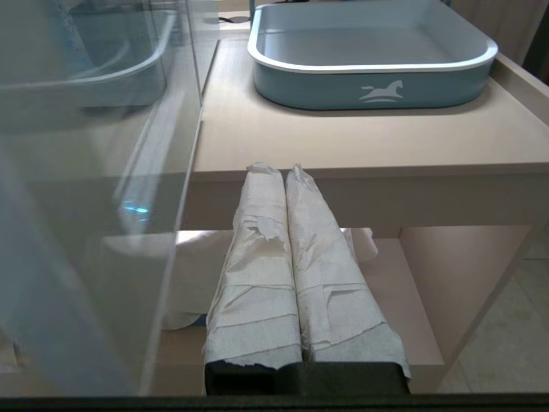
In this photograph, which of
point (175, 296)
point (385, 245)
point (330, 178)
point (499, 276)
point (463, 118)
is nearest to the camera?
point (330, 178)

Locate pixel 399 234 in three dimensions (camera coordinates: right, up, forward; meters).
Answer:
(0.320, -0.073, 0.983)

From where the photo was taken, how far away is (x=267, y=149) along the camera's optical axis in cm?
44.2

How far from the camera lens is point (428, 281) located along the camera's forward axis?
2.726 ft

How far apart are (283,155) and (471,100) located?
0.944 feet

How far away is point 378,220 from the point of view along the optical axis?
46.8 centimetres

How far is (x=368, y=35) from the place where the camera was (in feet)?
2.380

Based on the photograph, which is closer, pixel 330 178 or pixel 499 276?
pixel 330 178

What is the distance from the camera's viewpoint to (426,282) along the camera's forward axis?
0.837 meters

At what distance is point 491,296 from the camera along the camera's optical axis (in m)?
0.616

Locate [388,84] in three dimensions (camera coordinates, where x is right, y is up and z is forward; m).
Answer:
(0.144, 0.156, 0.487)

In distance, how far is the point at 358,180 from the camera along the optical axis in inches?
16.70

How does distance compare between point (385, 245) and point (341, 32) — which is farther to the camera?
point (385, 245)

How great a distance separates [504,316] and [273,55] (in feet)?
3.926

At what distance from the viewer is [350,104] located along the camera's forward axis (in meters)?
0.505

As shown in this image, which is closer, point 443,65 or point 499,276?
point 443,65

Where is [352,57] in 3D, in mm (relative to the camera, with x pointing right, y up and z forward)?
(135, 259, 659)

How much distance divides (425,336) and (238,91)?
63.2 cm

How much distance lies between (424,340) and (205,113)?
2.122ft

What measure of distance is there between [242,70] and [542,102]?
42.2 centimetres

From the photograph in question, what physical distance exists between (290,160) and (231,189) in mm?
76

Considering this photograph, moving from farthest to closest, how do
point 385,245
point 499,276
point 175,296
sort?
1. point 385,245
2. point 175,296
3. point 499,276

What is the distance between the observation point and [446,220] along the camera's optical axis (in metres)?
0.483
